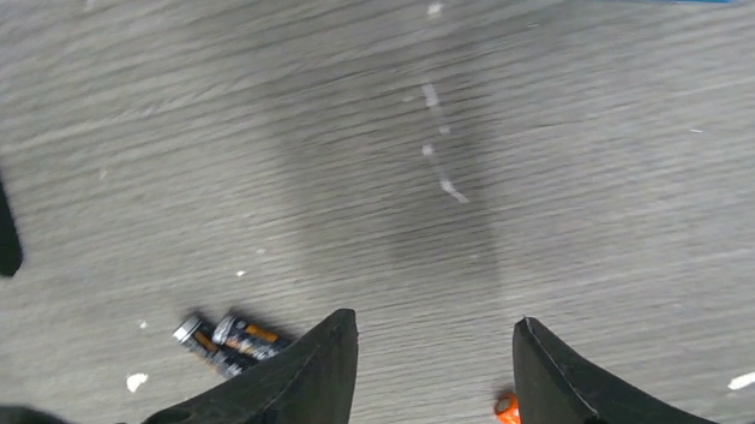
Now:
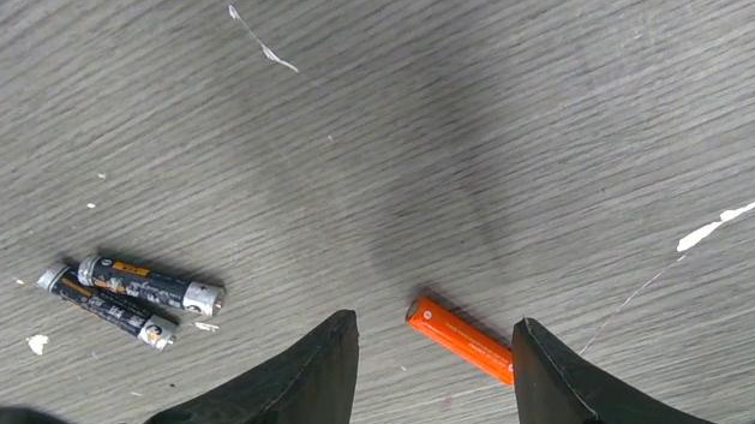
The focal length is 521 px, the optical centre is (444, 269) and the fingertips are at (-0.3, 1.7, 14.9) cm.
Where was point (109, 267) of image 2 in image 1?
[243, 329]
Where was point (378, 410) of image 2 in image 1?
out of view
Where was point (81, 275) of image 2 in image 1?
[216, 334]
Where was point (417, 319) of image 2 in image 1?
[506, 414]
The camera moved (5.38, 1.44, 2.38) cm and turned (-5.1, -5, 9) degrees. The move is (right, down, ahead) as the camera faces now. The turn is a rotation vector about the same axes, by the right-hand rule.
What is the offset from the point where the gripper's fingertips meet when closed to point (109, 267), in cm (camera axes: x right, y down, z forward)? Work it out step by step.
Same point in image 1: (243, 329)
Lens distortion: small
Without the rotation = (243, 329) rotated by (5.1, 5, -9) degrees = (303, 308)
Shift in x = 303 - 109 = 194 px
Pixels from centre = 303 - 444 = -141 px
Depth = (focal length * move right - pixels from centre * move ahead) / shift = (521 * 5.38 - (-141) * 2.38) / 194 = (2802.98 - (-335.58)) / 194 = 3138.56 / 194 = 16.2 cm
Right of the camera = (x - centre x) * depth / focal length = (109 - 444) * 16.2 / 521 = -10.4 cm
Down from the camera = (y - centre y) * depth / focal length = (267 - 269) * 16.2 / 521 = -0.1 cm
From the fingertips = (right, down, depth) - fingertips = (-10.4, -0.1, 16.2) - (-0.3, 1.7, 14.9) = (-10.1, -1.8, 1.3) cm
If I closed now, would that point be between the fingertips? no
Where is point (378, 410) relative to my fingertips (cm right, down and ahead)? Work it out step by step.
Same point in image 1: out of view, so can't triangulate
Estimated depth ≈ 19.6 cm
Right of the camera = (x - centre x) * depth / focal length = (378 - 444) * 19.6 / 521 = -2.5 cm
Down from the camera = (y - centre y) * depth / focal length = (410 - 269) * 19.6 / 521 = 5.3 cm
From the fingertips = (right, down, depth) - fingertips = (-2.5, 5.3, 19.6) - (-0.3, 1.7, 14.9) = (-2.2, 3.6, 4.7) cm
If I closed now, would that point be between the fingertips? no
